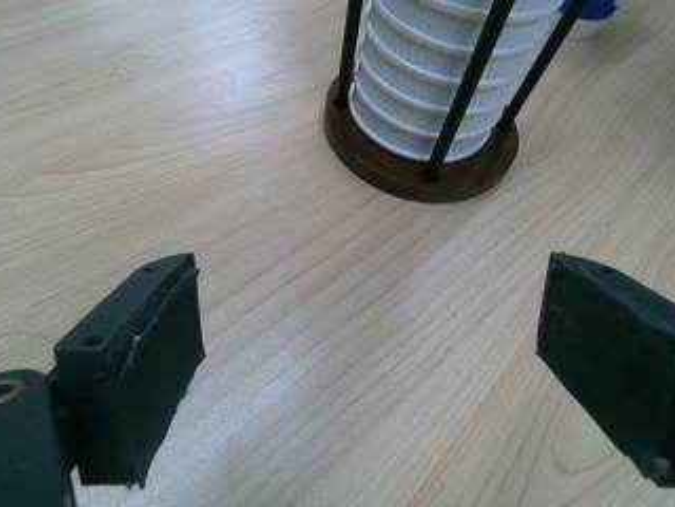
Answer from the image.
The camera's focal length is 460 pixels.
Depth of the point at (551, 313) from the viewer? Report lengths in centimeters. The point at (551, 313) is at a depth of 9.6 centimeters.
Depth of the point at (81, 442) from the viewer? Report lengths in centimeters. The point at (81, 442) is at a depth of 6.6 centimeters.
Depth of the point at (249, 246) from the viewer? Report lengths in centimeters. The point at (249, 246) is at a depth of 20.2 centimeters.
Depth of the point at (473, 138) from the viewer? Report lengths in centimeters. The point at (473, 138) is at a depth of 22.3 centimeters.
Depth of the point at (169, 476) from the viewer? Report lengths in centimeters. The point at (169, 476) is at a depth of 14.9 centimeters.
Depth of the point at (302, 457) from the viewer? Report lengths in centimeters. The point at (302, 457) is at a depth of 15.8 centimeters.
